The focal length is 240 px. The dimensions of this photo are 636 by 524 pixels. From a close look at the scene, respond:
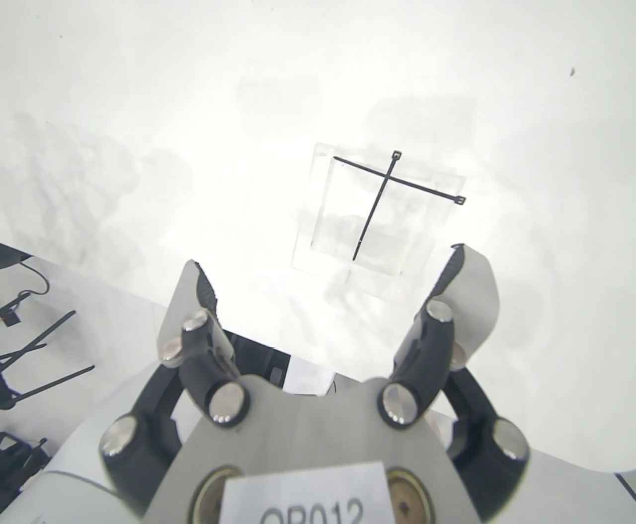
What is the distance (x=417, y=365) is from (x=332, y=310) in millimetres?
158

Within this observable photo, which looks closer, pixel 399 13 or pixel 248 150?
pixel 399 13

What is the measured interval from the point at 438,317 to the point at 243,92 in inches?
8.29

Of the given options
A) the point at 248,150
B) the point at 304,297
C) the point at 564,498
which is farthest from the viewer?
the point at 564,498

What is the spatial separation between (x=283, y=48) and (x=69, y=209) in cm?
32.6

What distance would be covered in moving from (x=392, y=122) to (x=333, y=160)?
48mm

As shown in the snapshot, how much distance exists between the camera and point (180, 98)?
19.6 centimetres

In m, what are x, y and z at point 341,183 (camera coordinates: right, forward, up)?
(0.016, 0.181, 0.054)

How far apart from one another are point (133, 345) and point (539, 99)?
2.31 m

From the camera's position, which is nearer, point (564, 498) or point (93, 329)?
point (564, 498)

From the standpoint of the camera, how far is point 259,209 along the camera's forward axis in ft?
0.68

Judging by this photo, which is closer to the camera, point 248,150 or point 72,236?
point 248,150

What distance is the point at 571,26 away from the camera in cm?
12.1

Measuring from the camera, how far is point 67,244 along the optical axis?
299mm

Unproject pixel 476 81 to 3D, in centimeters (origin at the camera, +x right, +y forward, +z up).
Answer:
(9.6, 14.0, 10.5)

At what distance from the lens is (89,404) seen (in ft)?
7.61

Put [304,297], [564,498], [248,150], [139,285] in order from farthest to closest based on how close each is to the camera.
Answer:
[564,498] → [139,285] → [304,297] → [248,150]

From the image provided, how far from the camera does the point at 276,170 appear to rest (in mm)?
192

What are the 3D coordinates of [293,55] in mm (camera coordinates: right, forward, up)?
(-21, 163, 142)

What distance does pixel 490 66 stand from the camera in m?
0.14

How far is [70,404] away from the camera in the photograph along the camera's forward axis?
2.45 meters

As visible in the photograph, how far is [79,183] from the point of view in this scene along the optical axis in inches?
10.20

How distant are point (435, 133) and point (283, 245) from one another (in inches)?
5.81
